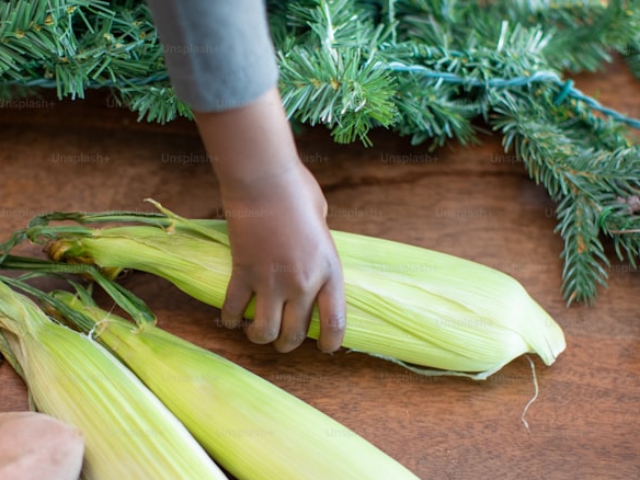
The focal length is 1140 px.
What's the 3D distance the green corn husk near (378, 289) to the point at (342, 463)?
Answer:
8.7 centimetres
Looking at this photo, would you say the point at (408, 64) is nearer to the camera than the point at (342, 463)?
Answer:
No
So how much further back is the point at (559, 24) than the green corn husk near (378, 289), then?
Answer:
13.5 centimetres
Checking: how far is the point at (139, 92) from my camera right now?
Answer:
58.4 centimetres
